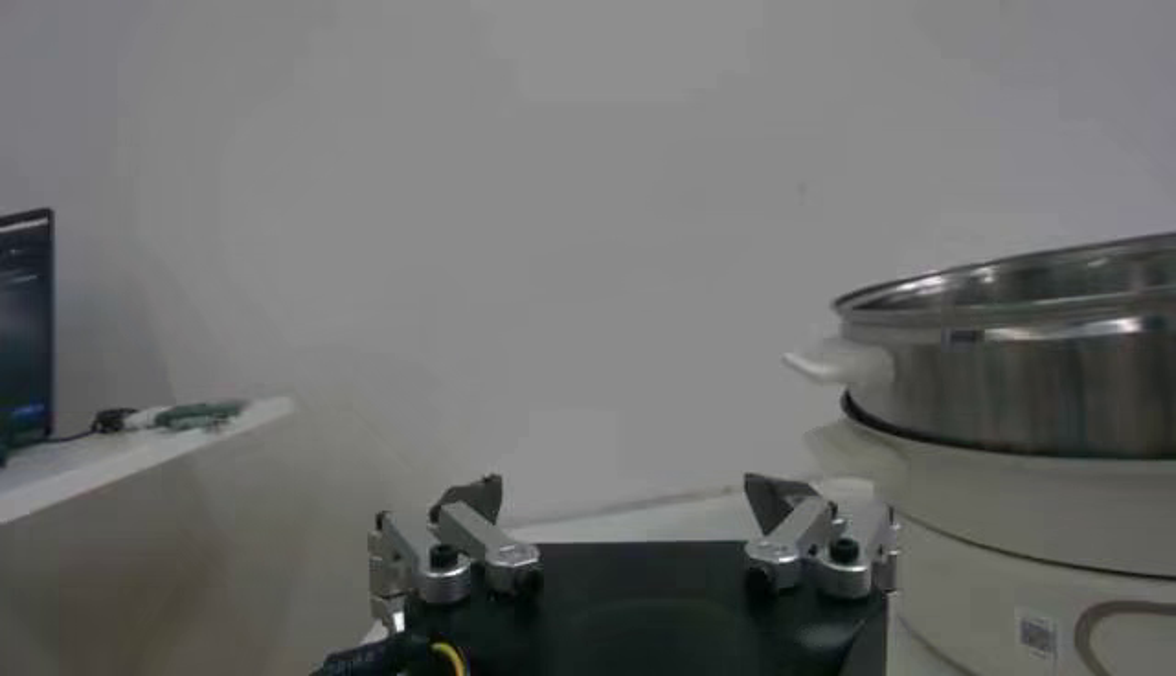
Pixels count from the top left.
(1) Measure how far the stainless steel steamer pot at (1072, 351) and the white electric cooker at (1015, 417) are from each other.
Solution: They're about 1.6 inches apart.
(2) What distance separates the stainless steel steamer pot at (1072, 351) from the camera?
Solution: I'd say 10.2 inches.
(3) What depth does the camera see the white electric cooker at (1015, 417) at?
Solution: Depth: 11.1 inches.
